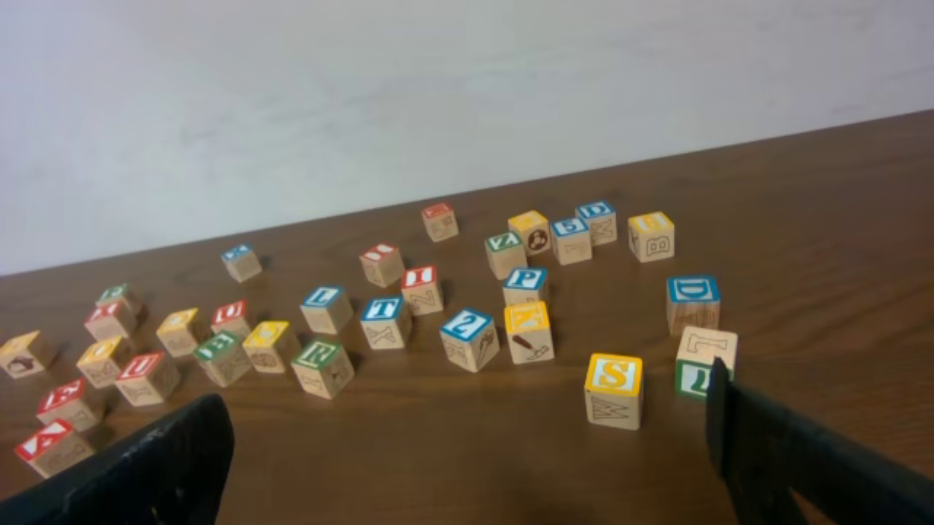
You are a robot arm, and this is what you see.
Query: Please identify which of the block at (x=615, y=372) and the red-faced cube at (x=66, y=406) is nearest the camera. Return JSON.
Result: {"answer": "block"}
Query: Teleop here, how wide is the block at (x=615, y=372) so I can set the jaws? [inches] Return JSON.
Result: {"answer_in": 1.2}
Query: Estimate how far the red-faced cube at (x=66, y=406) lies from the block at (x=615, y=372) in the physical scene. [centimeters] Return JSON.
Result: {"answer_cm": 41.0}
